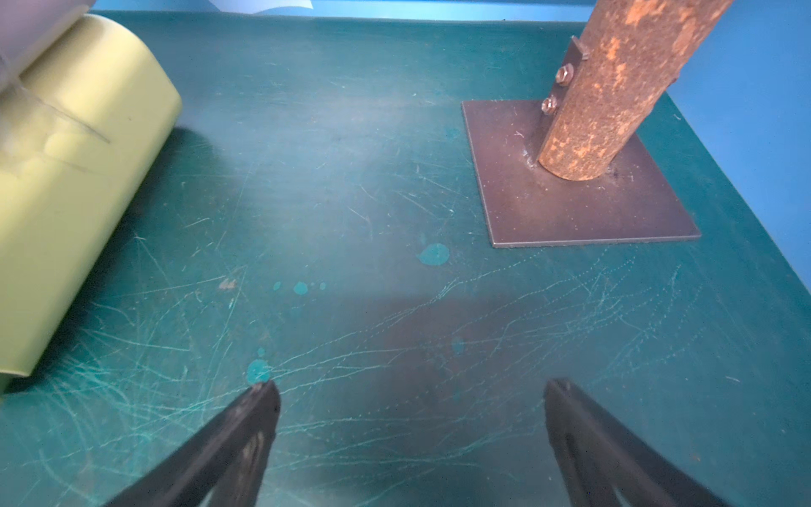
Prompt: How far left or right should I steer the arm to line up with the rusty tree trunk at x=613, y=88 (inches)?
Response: It comes to 4.9 inches to the right.

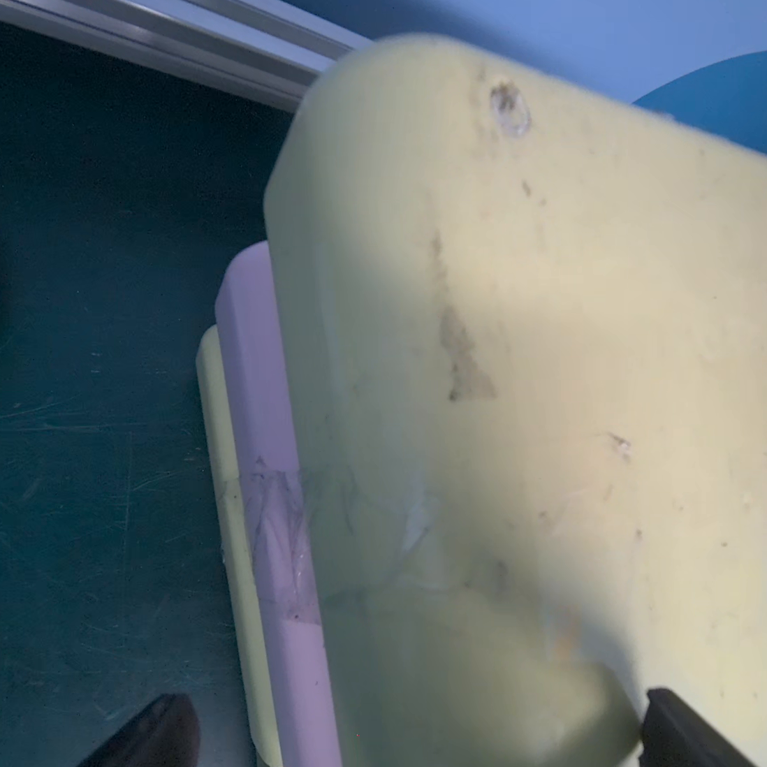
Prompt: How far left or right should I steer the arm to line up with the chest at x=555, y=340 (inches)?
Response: It comes to 1.0 inches to the right.

